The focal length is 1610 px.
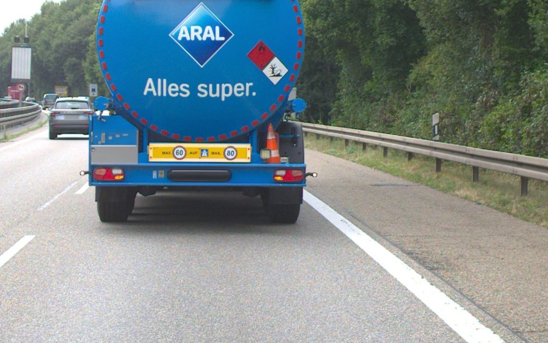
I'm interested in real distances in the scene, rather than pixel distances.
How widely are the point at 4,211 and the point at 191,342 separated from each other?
36.5 ft

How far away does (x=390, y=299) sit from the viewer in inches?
492

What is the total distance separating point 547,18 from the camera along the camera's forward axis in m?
37.0

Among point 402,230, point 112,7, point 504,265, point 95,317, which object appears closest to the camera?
point 95,317

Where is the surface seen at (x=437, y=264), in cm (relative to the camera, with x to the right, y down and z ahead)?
(152, 86, 1508)

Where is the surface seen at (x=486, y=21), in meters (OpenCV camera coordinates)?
(6.51, -4.57, 49.38)

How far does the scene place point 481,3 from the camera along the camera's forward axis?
41.8 meters

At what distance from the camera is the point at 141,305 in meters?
11.9

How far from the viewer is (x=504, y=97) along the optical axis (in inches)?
1600

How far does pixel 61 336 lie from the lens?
10404mm

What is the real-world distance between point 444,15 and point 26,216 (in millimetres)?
29001

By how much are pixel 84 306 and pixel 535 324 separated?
3234mm

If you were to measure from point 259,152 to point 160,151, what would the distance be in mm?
1127

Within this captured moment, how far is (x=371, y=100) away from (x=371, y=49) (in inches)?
93.3

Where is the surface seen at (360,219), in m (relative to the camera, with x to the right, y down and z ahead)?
(1.09, 0.60, 20.24)

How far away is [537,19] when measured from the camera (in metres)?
41.3

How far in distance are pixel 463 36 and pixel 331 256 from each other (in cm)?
3127

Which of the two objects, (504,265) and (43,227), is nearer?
(504,265)

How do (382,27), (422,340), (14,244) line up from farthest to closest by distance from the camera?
(382,27), (14,244), (422,340)

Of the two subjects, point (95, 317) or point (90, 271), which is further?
point (90, 271)

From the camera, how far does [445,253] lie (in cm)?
1613

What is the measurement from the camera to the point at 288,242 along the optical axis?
1720 cm

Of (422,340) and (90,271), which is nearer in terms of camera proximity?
(422,340)
